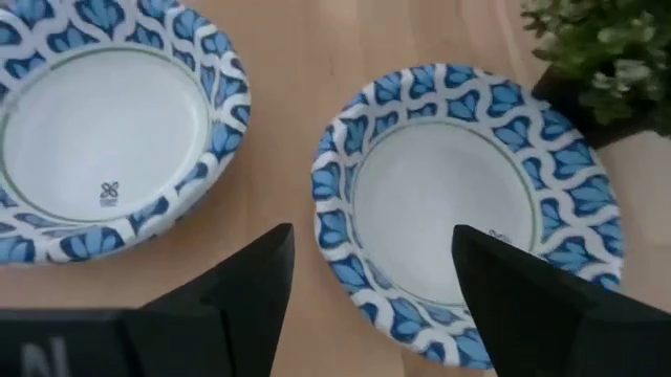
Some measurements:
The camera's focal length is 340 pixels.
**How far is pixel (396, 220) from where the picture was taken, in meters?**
0.230

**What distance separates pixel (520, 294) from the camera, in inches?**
2.9

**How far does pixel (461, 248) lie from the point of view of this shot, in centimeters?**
10.1

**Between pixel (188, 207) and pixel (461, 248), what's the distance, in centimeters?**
14.0

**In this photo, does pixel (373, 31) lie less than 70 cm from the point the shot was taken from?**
yes

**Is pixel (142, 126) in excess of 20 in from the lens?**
no

